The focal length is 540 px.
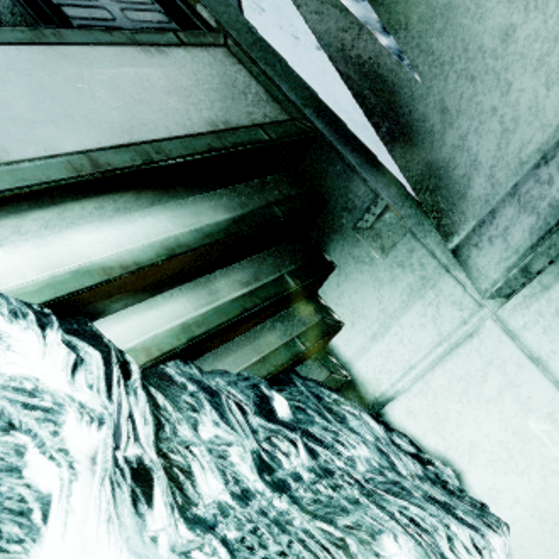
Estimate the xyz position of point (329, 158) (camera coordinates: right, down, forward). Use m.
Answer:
(0.16, -0.37, 1.68)

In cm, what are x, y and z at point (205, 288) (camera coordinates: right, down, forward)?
(-18, 3, 150)

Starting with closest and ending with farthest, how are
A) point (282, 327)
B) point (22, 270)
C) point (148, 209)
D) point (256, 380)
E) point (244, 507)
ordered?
point (244, 507) < point (22, 270) < point (148, 209) < point (256, 380) < point (282, 327)

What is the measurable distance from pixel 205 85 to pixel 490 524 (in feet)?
4.62

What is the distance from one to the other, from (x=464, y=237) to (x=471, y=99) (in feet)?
1.29

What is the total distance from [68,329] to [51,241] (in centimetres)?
19

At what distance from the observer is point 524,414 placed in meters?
1.49

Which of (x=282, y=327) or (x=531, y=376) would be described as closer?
(x=531, y=376)

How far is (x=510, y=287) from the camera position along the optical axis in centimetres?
149

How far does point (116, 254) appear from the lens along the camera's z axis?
49.7 inches

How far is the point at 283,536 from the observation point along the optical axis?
3.04ft

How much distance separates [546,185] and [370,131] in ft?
28.2

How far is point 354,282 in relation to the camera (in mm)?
1771

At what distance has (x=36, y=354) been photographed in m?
0.97

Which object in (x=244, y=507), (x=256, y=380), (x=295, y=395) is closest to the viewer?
(x=244, y=507)

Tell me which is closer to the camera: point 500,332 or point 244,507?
point 244,507

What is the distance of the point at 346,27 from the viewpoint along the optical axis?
1912 millimetres

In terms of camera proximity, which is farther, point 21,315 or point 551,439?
point 551,439

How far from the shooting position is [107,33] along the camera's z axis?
150 centimetres

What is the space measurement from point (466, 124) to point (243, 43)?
2.50 ft

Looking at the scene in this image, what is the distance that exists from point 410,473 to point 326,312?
24.6 inches

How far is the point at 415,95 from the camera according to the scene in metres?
1.66

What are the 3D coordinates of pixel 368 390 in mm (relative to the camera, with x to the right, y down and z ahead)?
(324, 397, 1892)
